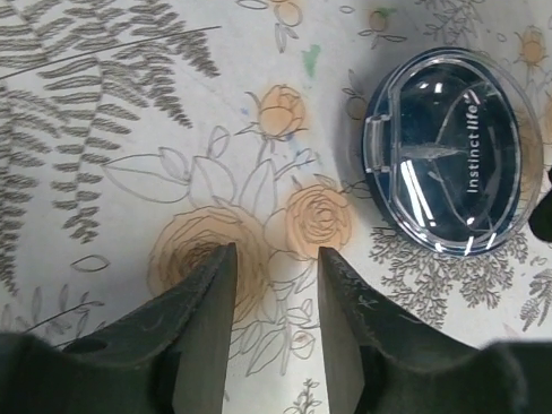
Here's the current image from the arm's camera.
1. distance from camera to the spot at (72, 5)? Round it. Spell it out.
fourteen centimetres
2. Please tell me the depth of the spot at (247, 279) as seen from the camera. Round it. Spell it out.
sixteen centimetres
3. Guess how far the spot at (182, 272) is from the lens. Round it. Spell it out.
fifteen centimetres
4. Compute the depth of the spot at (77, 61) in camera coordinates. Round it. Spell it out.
fourteen centimetres
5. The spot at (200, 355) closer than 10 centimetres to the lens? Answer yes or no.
yes
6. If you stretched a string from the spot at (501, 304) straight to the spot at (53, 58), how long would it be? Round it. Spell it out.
nineteen centimetres
